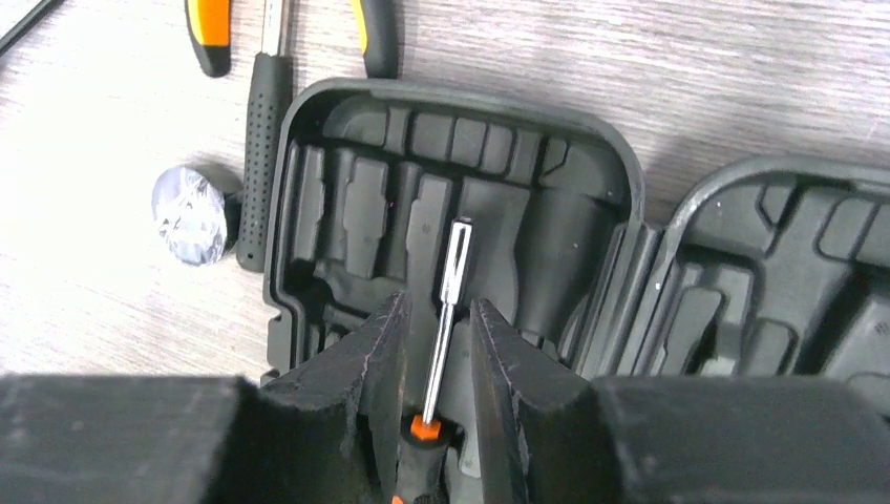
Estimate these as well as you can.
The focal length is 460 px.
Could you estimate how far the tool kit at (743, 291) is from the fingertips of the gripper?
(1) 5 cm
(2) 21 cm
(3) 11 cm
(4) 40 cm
(3)
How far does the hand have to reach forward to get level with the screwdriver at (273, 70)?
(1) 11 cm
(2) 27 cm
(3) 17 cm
(1)
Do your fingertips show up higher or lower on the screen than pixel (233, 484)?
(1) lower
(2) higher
(2)
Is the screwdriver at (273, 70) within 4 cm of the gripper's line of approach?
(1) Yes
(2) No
(2)
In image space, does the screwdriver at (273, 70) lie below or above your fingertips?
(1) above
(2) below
(1)
